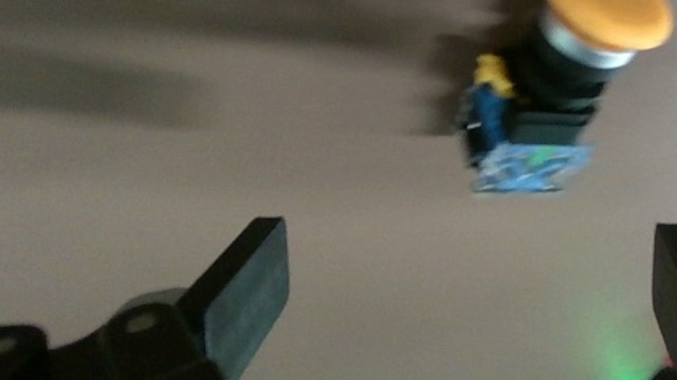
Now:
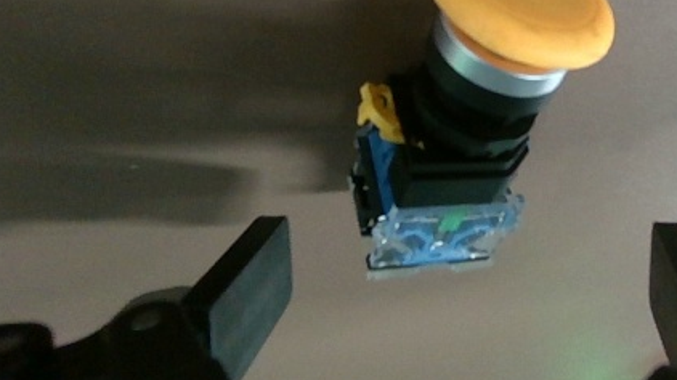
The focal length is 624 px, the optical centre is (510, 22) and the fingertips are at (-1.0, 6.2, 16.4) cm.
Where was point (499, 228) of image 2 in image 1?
[570, 167]
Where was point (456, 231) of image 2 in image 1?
[540, 166]
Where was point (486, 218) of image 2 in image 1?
[563, 158]
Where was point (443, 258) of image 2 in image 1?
[527, 187]
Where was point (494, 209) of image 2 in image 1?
[570, 151]
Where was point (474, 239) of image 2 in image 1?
[551, 174]
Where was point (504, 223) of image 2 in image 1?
[574, 163]
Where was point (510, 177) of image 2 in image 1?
[584, 127]
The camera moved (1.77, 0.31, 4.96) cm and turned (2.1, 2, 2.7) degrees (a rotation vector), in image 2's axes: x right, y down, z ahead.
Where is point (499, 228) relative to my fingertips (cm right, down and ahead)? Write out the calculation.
Same point in image 1: (570, 167)
Lens distortion: small
Without the rotation = (570, 167) rotated by (-2.1, -2, -2.7) degrees = (556, 188)
Disparity in x = 556 - 499 = 57 px
Pixels from centre = 556 - 510 = 46 px
Depth = (focal length * move right - pixels from centre * move ahead) / disparity = (624 * 1.77 - 46 * 4.96) / 57 = (1104.48 - 228.16) / 57 = 876.32 / 57 = 15.4 cm
Right of the camera = (x - centre x) * depth / focal length = (499 - 510) * 15.4 / 624 = -0.3 cm
Down from the camera = (y - centre y) * depth / focal length = (228 - 22) * 15.4 / 624 = 5.1 cm
Offset = (right, down, depth) - fingertips = (-0.3, 5.1, 15.4) - (-1.0, 6.2, 16.4) = (0.7, -1.1, -1.0) cm
Would the fingertips close on that exact spot? maybe
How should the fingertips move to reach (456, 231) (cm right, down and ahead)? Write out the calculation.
Same point in image 1: (540, 166)
Lens distortion: small
Without the rotation = (540, 166) rotated by (-2.1, -2, -2.7) degrees = (526, 189)
Disparity in x = 526 - 456 = 70 px
Pixels from centre = 526 - 510 = 16 px
Depth = (focal length * move right - pixels from centre * move ahead) / disparity = (624 * 1.77 - 16 * 4.96) / 70 = (1104.48 - 79.36) / 70 = 1025.12 / 70 = 14.6 cm
Right of the camera = (x - centre x) * depth / focal length = (456 - 510) * 14.6 / 624 = -1.3 cm
Down from the camera = (y - centre y) * depth / focal length = (231 - 22) * 14.6 / 624 = 4.9 cm
Offset = (right, down, depth) - fingertips = (-1.3, 4.9, 14.6) - (-1.0, 6.2, 16.4) = (-0.3, -1.3, -1.8) cm
Would the fingertips close on that exact spot? maybe
